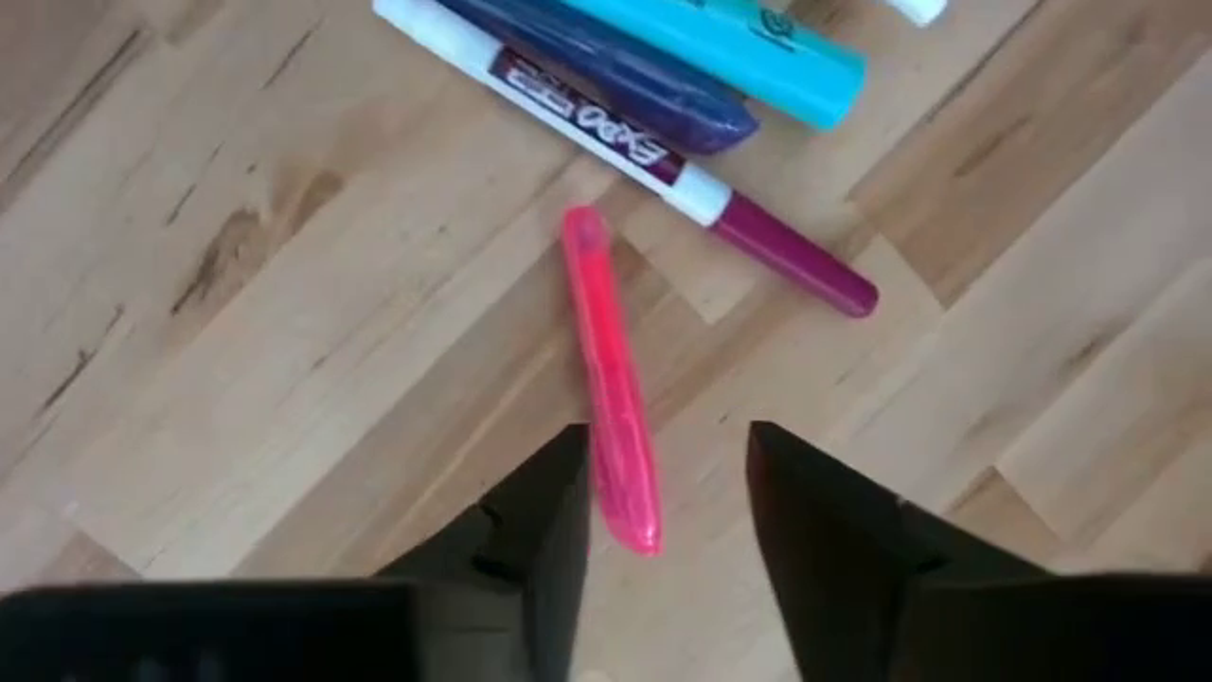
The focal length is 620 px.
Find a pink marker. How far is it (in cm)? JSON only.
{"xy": [620, 442], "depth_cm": 15.8}
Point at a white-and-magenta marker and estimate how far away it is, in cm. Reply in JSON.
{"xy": [712, 205], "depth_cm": 14.7}
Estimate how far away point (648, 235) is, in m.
0.15
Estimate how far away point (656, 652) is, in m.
0.17
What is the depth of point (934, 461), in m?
0.17
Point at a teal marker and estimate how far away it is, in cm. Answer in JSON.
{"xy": [730, 36], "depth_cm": 13.5}
